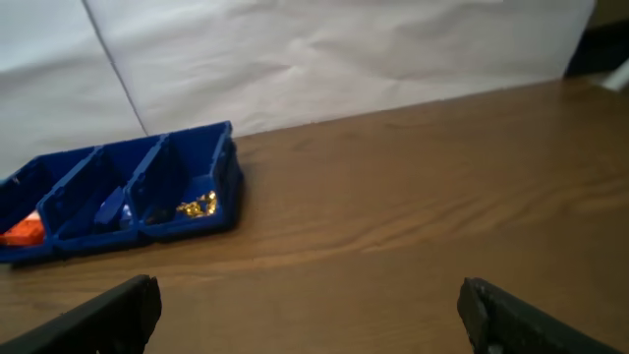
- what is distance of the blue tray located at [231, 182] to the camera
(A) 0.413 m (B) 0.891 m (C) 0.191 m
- A
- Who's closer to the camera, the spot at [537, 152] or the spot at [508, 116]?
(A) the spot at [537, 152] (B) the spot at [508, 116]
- A
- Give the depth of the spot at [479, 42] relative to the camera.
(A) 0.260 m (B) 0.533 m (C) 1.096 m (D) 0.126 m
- B
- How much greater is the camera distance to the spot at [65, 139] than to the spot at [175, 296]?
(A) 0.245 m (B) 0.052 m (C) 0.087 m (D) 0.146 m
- A
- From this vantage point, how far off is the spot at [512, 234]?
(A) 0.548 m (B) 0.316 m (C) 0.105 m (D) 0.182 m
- B
